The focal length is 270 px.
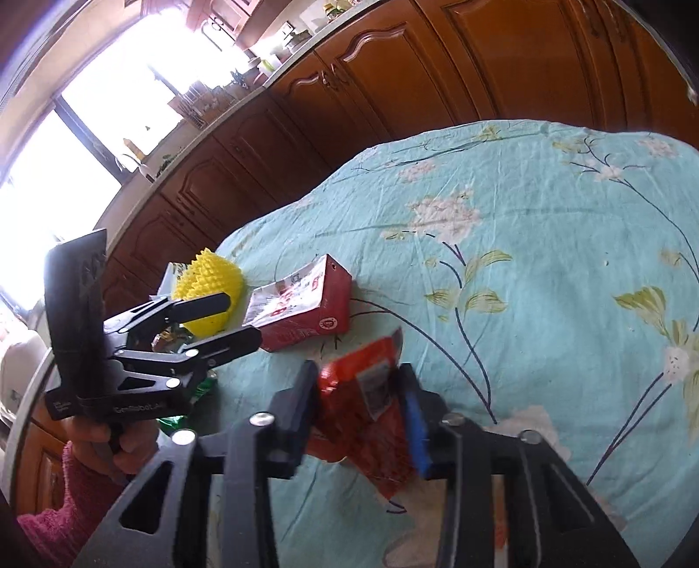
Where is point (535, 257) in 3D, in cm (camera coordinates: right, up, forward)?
(10.3, 2.4, 12.7)

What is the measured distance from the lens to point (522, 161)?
0.172 m

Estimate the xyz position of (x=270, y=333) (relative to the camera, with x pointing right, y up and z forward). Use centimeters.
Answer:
(-6.2, -2.5, 19.1)

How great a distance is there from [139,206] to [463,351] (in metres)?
1.283

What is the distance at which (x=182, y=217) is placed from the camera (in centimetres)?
97.9

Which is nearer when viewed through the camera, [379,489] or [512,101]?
[379,489]

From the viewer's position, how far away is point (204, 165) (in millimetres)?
957

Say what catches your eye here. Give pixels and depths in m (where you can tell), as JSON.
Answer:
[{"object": "large window", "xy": [88, 109]}, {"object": "pale countertop", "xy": [217, 123], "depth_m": 0.910}]

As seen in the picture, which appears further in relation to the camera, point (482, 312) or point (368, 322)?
point (368, 322)

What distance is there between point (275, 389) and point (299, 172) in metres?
1.287

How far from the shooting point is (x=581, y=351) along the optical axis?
8.8 centimetres

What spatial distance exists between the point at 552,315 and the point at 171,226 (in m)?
1.289

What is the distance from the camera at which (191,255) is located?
1.058 m

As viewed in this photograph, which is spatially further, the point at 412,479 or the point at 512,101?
the point at 512,101

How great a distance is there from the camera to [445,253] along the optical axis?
168 millimetres

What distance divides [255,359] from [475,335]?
0.177m

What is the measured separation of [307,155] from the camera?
1.217m

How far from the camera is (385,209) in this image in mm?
234
